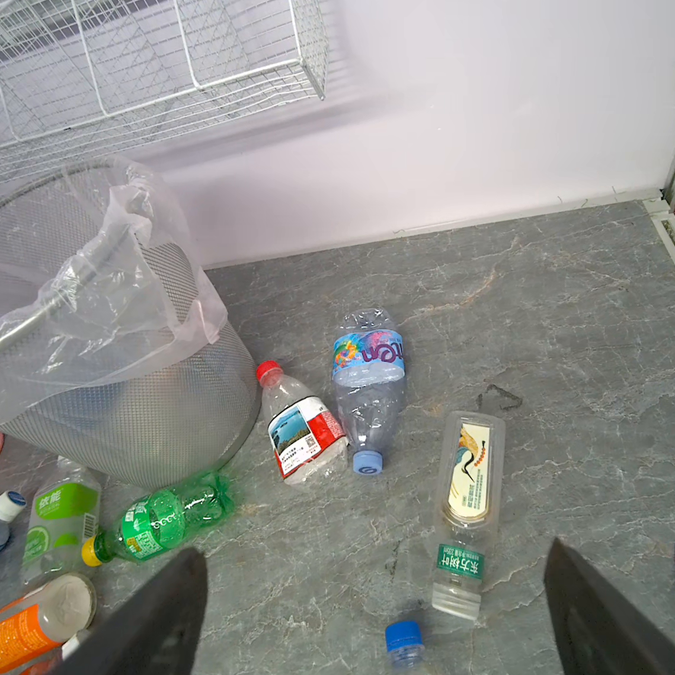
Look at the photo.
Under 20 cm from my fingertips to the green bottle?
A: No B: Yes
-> A
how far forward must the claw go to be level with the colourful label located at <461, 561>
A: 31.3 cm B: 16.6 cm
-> B
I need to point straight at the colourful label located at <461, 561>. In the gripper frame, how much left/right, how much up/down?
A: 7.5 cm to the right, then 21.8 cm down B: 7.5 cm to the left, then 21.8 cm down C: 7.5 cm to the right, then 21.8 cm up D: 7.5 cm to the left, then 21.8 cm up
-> A
